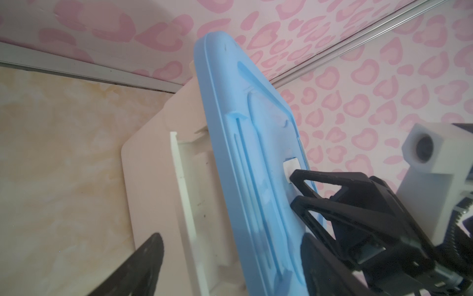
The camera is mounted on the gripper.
### how far do I still have to push forward to be even with the blue lid
(a) 6.2 centimetres (b) 13.2 centimetres (c) 2.9 centimetres (d) 28.1 centimetres
(a)

### Which vertical adjustment, up or down in the camera picture, aims the jaws straight at the blue lid?
(a) up (b) down
(a)

### What left-right shift would put the TCP in line with the blue lid?
(a) left 2.0 centimetres (b) right 2.0 centimetres
(b)

